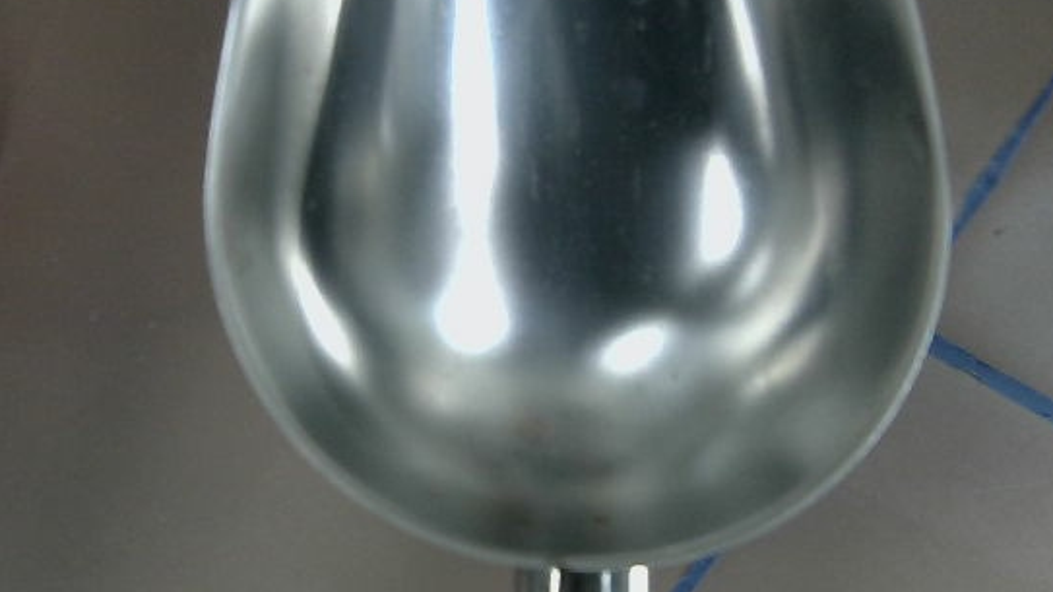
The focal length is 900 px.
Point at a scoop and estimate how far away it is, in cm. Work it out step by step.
Location: (576, 206)
Endpoints: (223, 312), (935, 312)
Apparent span = 935 − 223 = 712 px
Real span ≈ 11.5 cm
Depth = focal length × real span ÷ apparent span = 900 × 11.5 ÷ 712 = 14.5 cm
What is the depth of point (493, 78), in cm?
14.8
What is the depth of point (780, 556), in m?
0.455
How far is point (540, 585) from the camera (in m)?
0.116
